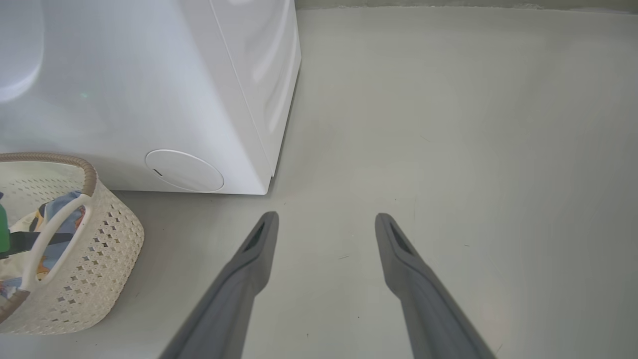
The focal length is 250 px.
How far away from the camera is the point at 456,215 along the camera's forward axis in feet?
1.18

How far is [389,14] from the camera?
0.74 m

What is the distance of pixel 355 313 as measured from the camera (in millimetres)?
302

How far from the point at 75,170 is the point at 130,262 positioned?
148mm

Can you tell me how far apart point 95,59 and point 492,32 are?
84.6cm

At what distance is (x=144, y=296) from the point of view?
1.113ft

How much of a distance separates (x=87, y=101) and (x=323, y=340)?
0.37 metres

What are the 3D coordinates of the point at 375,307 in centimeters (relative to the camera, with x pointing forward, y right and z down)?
(30.4, 7.3, 16.0)

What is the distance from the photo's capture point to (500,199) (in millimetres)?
366

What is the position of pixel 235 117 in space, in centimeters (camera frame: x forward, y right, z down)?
(26.8, -8.8, -6.6)

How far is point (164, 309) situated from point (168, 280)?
3.8cm

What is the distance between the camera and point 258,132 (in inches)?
13.07

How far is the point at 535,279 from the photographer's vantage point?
0.987ft

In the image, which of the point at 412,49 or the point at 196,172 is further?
the point at 412,49

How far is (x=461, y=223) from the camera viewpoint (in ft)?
1.15

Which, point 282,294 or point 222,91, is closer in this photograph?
point 222,91

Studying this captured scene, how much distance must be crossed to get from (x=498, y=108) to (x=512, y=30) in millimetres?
354

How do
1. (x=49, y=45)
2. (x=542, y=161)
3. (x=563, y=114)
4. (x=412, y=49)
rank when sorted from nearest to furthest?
(x=49, y=45), (x=542, y=161), (x=563, y=114), (x=412, y=49)

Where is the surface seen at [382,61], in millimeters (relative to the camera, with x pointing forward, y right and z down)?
(600, 162, -288)

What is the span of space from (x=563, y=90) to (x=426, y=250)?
48.8cm

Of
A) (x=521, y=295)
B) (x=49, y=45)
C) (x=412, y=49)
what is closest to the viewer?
(x=49, y=45)

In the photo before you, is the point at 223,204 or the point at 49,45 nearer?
the point at 49,45

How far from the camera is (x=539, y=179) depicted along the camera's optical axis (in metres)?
0.38
